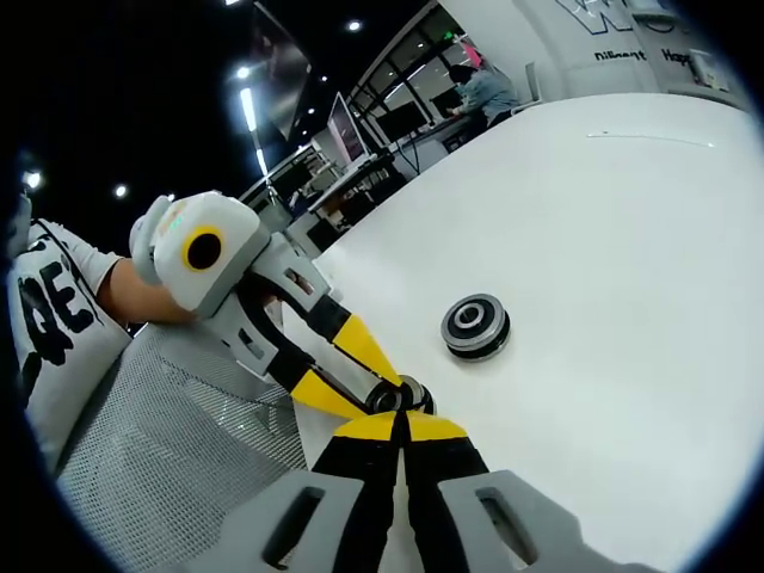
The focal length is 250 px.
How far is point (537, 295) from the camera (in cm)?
14.8
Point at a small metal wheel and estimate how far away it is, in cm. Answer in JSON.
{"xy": [475, 325], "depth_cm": 13.8}
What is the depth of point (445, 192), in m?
0.41
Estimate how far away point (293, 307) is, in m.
0.15
